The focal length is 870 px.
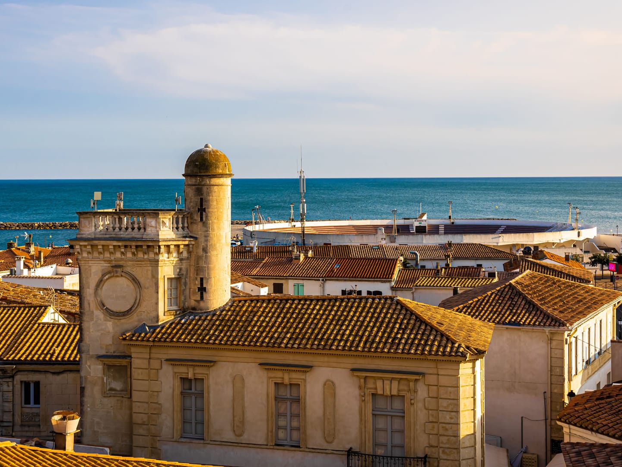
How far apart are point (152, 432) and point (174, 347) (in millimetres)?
2474

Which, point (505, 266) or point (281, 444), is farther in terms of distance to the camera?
point (505, 266)

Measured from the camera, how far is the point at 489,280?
1799 inches

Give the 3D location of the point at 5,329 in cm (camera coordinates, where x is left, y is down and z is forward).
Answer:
(1127, 353, 3184)

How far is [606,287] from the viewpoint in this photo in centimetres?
7409

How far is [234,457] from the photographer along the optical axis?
23264 mm

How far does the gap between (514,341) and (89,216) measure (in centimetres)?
1477

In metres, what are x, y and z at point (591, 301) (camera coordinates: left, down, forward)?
(-10.81, 2.63, 33.47)

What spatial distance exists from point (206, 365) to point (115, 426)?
3.76 metres

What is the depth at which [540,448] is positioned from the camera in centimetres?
2968

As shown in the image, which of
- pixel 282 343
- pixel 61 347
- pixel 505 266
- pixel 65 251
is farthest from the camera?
pixel 65 251

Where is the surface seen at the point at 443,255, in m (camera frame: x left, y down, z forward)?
(-10.59, 1.75, 69.28)

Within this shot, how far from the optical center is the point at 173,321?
24.7 m

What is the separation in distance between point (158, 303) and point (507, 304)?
13.1m

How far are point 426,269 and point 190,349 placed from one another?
31216mm

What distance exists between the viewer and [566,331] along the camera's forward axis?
28.9 meters

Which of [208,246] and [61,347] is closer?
[208,246]

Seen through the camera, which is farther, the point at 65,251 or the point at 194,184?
the point at 65,251

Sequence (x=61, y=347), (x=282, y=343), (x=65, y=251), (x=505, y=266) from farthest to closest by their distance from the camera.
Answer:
(x=65, y=251)
(x=505, y=266)
(x=61, y=347)
(x=282, y=343)

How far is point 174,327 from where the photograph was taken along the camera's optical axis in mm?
24343

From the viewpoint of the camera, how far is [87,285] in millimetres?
25133

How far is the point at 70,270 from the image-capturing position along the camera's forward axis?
193 ft

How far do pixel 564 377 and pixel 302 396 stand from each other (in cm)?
1082
